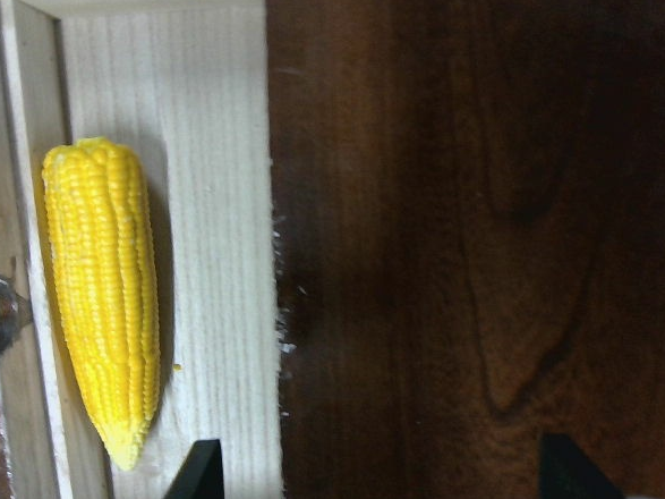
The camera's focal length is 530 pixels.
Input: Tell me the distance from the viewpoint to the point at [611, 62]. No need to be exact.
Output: 218 mm
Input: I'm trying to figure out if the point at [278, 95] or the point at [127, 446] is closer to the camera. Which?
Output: The point at [278, 95]
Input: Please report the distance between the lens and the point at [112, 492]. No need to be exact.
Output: 325 mm
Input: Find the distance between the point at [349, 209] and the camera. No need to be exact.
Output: 220 mm
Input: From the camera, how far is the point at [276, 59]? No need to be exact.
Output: 212 mm
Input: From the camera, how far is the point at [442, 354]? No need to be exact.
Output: 229 mm
